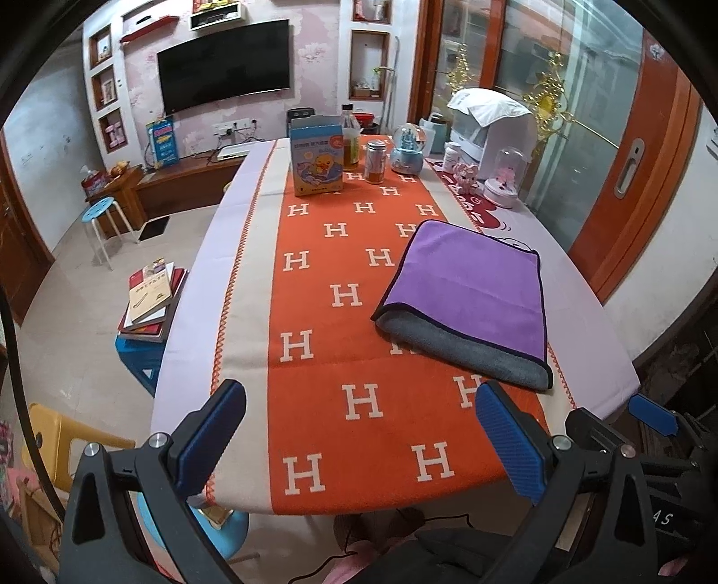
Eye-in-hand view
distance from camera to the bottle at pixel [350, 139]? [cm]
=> 66.4 cm.
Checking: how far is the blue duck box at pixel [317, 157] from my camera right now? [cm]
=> 56.4 cm.
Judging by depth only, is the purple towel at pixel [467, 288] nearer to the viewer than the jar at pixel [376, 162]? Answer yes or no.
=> Yes.
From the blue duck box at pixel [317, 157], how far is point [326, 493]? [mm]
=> 629 mm.
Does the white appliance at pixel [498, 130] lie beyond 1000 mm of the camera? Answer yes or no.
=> No.
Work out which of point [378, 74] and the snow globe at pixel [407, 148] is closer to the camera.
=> The snow globe at pixel [407, 148].
